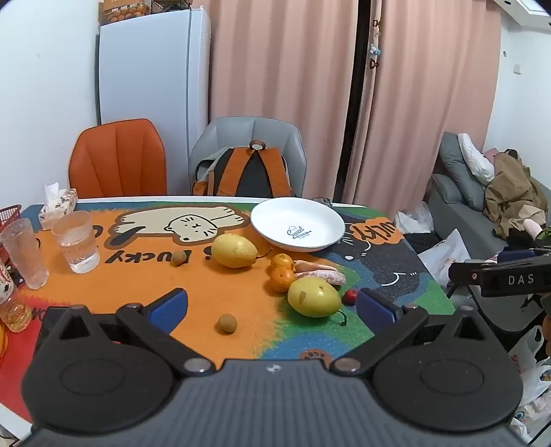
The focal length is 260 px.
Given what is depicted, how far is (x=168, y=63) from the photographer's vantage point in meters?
0.940

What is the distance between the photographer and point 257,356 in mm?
321

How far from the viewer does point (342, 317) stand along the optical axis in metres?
0.387

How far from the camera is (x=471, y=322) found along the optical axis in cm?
6.9

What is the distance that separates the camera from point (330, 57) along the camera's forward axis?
1377 mm

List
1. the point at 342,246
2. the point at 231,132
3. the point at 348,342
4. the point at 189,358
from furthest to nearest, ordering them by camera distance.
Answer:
the point at 231,132 → the point at 342,246 → the point at 348,342 → the point at 189,358

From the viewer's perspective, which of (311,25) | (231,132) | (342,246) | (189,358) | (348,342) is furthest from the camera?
(311,25)

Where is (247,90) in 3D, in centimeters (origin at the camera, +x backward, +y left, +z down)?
(-148.0, 16.6, -90.4)

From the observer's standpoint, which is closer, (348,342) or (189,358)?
(189,358)

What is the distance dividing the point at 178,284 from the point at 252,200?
0.350 meters

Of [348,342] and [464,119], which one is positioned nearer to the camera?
[348,342]

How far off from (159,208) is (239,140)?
53.7 cm

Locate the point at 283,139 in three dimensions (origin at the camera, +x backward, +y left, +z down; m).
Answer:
(-1.000, -0.042, -0.370)

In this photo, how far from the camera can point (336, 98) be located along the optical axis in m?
1.540

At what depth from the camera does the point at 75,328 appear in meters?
0.068

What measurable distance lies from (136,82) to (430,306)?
1.400 meters

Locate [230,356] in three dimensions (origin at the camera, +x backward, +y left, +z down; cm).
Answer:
(-31.5, 5.7, 17.2)

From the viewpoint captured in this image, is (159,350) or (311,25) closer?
(159,350)

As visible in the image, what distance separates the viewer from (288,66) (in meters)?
1.408

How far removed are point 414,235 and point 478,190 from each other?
2.299 feet

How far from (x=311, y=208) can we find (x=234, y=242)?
258mm

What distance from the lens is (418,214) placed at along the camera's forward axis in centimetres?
195.5

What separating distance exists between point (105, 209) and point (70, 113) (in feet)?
2.167
